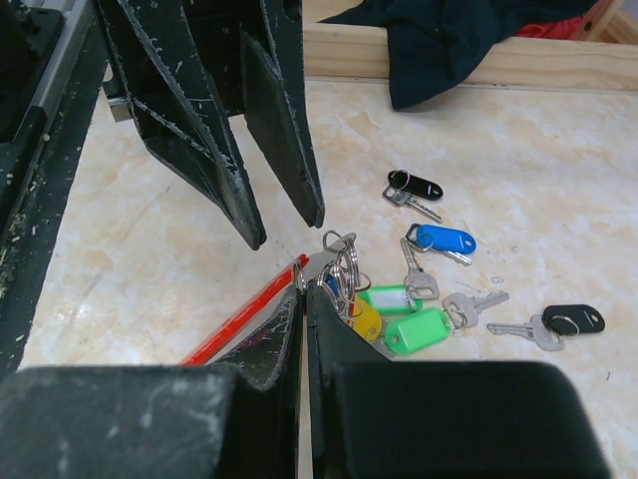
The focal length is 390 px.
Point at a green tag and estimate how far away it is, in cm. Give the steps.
Pixel: (424, 328)
Endpoints: (410, 314), (423, 348)
Size in the image = sqrt((423 - 410)**2 + (348 - 314)**2) = 36 px
Actual size ~ 2.2 cm
Distance from the camera = focal length * actual size / size in the image = 390 * 2.2 / 36 = 23.8 cm
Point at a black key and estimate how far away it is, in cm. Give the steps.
Pixel: (404, 182)
Endpoints: (387, 176), (442, 193)
Size in the image = sqrt((442 - 387)**2 + (193 - 176)**2) = 58 px
Actual size ~ 4.8 cm
Distance from the camera = focal length * actual size / size in the image = 390 * 4.8 / 58 = 32.3 cm
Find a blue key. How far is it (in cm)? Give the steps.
Pixel: (433, 237)
Endpoints: (417, 234), (476, 245)
Size in the image = sqrt((476 - 417)**2 + (245 - 234)**2) = 60 px
Actual size ~ 4.9 cm
Distance from the camera = focal length * actual size / size in the image = 390 * 4.9 / 60 = 31.9 cm
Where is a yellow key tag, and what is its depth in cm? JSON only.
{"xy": [366, 319], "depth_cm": 24.6}
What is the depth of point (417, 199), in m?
0.328
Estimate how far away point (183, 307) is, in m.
0.247
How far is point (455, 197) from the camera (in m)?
0.336
